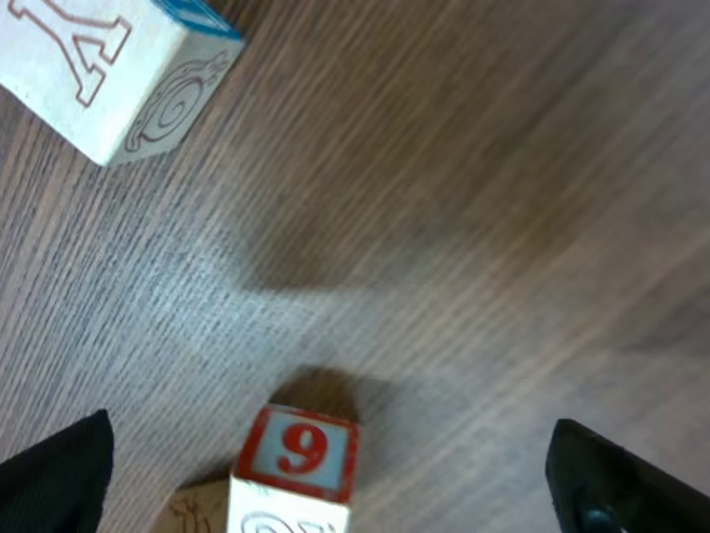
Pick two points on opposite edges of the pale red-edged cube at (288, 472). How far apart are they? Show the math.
True size: about 2.8 cm
Endpoints: (236, 465), (352, 482)
Size in the image = sqrt((352 - 236)^2 + (482 - 465)^2) = 117 px
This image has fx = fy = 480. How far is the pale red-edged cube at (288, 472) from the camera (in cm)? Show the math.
Depth = focal length * true size / size in the image = 480 * 2.8 / 117 = 11.5 cm
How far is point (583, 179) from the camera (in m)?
0.103
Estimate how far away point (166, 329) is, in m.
0.138
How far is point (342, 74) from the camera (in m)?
0.104
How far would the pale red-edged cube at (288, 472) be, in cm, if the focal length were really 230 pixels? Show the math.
Depth = focal length * true size / size in the image = 230 * 2.8 / 117 = 5.5 cm
